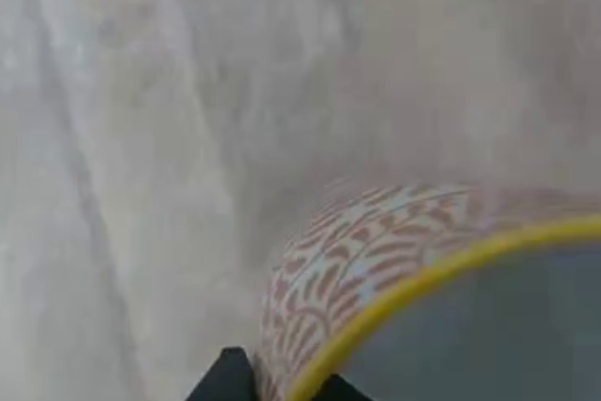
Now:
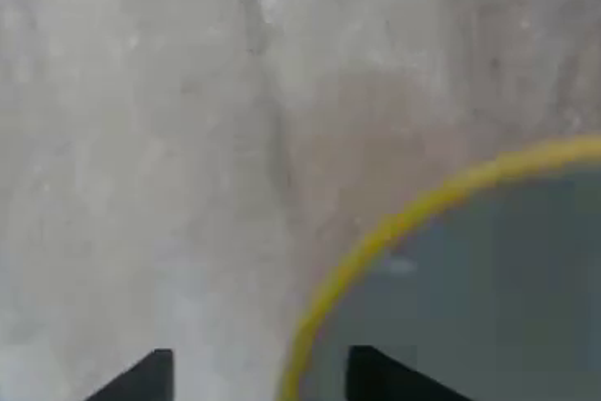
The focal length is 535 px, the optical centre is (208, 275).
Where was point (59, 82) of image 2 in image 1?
out of view
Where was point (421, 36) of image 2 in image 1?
[210, 254]
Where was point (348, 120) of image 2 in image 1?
[159, 321]
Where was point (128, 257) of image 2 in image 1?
out of view
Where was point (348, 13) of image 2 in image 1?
[152, 236]
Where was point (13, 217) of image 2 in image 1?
out of view
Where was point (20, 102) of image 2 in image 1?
out of view
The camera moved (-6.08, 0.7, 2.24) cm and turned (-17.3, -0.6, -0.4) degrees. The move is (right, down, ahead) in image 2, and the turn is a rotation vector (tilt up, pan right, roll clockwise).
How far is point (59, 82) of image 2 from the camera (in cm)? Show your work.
Match in image 1: out of view, so can't triangulate
Estimated depth ~ 18.2 cm
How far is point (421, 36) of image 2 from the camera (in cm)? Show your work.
Match in image 1: (210, 254)
Lens distortion: small
Without the rotation = (210, 254) rotated by (17.3, 0.6, 0.4) degrees = (217, 85)
Shift in x = 217 - 421 = -204 px
Pixels from centre = 217 - 208 = 9 px
Depth = (focal length * move right - pixels from centre * move ahead) / shift = (535 * (-6.08) - 9 * 2.24) / (-204) = (-3252.8 - 20.16) / (-204) = -3272.96 / (-204) = 16.0 cm
